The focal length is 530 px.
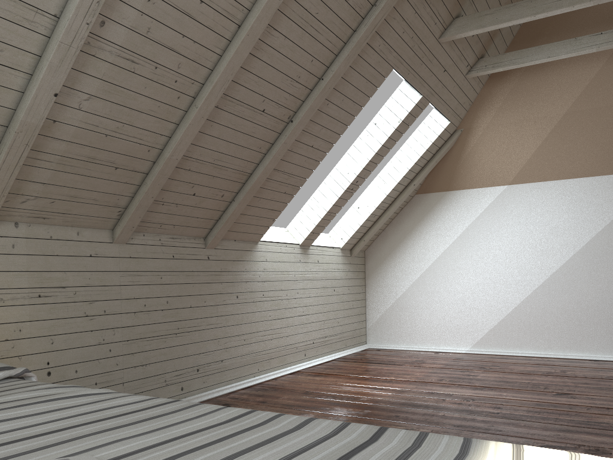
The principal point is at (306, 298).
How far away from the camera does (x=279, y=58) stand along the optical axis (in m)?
2.14

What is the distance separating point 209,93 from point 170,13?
1.11ft

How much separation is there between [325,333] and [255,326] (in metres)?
0.90

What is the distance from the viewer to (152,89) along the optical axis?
185 centimetres

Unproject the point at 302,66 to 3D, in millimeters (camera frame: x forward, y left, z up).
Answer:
(2265, 17, 999)

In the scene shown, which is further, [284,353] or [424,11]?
[284,353]

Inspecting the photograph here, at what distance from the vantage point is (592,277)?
3740 mm

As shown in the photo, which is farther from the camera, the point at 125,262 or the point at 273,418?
the point at 125,262

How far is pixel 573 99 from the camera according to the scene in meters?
3.45

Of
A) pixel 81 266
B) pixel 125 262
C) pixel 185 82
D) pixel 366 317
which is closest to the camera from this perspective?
pixel 185 82

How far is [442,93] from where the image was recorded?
3298 mm

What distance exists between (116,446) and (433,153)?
12.4ft

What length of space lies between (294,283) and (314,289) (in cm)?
29

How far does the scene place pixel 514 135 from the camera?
374cm

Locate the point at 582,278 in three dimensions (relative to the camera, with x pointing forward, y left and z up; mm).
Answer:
(3772, -1979, 141)

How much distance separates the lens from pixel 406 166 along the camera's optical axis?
388 cm

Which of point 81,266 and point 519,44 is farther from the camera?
point 519,44

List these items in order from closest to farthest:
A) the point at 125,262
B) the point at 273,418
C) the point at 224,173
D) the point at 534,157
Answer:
the point at 273,418 → the point at 125,262 → the point at 224,173 → the point at 534,157

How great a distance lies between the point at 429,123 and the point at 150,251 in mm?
2330

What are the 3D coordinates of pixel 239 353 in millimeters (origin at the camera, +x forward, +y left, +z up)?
(3047, 386, -316)

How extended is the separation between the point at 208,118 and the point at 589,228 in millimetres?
2900

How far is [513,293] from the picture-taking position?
13.2ft

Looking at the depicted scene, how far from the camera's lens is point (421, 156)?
3.84 meters
